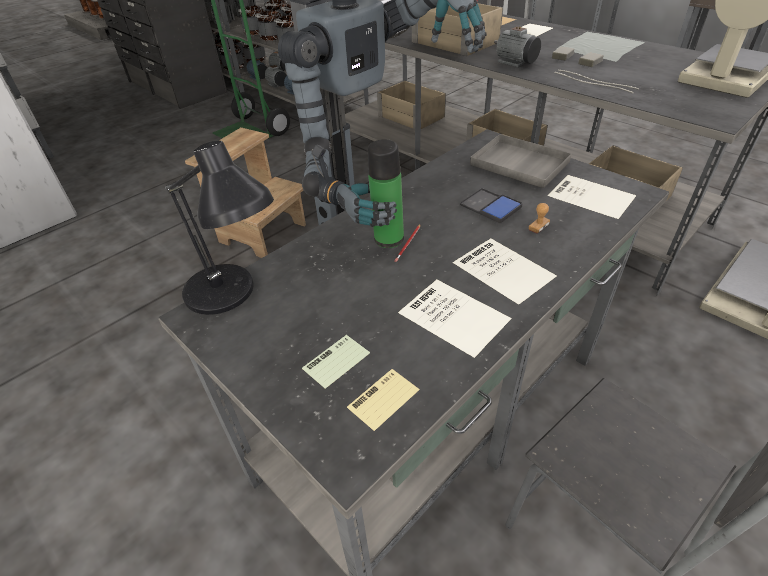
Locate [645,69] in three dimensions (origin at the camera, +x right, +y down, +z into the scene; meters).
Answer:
(1.153, -0.963, 2.198)

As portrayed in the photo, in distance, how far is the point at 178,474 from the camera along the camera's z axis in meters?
1.734

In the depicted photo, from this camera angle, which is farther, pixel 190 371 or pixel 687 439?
pixel 190 371

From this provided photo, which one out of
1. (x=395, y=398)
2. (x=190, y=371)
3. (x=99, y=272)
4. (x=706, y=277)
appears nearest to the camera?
(x=395, y=398)

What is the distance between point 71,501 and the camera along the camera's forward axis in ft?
5.503

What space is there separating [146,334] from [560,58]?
2.279 meters

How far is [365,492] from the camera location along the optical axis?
0.844m

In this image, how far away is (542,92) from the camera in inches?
85.66

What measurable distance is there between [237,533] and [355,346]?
914mm

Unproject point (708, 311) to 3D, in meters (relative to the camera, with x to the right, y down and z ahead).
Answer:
(1.425, 0.103, 2.189)

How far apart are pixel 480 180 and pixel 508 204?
0.563ft

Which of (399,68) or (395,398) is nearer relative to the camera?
(395,398)

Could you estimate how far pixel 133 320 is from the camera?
2304 millimetres

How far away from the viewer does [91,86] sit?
4.579 meters

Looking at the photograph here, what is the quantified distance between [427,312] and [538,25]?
231.0 centimetres

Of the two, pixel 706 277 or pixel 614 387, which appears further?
pixel 706 277

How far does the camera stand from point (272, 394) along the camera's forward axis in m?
0.995

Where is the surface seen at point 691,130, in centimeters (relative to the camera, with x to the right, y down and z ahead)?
(111.6, -57.2, 180.9)

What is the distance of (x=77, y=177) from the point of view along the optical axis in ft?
10.909

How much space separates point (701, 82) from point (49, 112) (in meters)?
4.655

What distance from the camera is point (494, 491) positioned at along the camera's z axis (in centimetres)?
164.5

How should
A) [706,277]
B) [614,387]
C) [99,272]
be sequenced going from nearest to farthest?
[614,387] < [706,277] < [99,272]

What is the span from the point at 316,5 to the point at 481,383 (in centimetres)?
115.0
